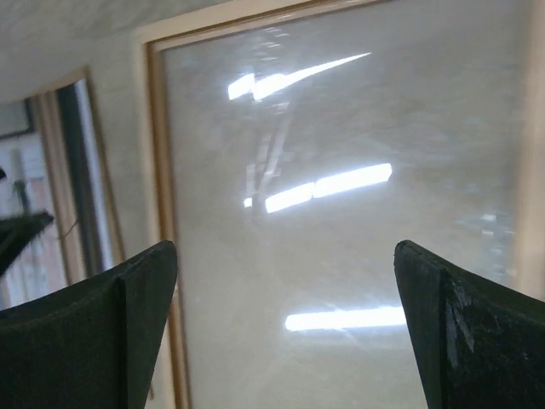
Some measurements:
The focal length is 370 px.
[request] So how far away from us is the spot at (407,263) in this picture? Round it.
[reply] Approximately 5 inches
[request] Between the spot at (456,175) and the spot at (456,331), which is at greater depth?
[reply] The spot at (456,175)
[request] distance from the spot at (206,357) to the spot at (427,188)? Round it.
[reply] Approximately 11 inches
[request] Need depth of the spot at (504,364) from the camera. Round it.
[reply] Approximately 3 inches
